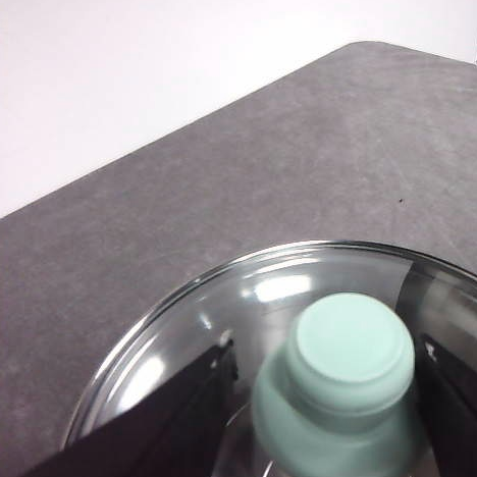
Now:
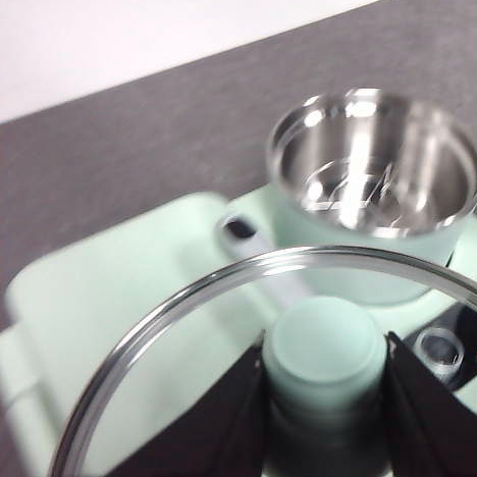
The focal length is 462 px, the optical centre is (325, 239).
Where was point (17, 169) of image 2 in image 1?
out of view
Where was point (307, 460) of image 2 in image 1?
moved
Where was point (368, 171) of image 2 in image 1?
hidden
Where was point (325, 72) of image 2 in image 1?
[212, 191]
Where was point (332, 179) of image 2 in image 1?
hidden
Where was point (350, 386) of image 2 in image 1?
moved
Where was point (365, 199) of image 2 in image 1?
hidden
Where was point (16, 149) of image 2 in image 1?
out of view
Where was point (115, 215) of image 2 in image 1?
out of view
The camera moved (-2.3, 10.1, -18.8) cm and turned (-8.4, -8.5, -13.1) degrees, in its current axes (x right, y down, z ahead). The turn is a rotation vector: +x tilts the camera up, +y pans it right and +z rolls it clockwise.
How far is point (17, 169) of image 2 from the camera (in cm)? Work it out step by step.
Same point in image 1: out of view, so can't triangulate
Depth by eye ≈ 50.6 cm
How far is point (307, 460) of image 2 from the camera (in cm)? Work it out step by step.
Same point in image 1: it moved, so can't triangulate
Depth by eye ≈ 10.8 cm
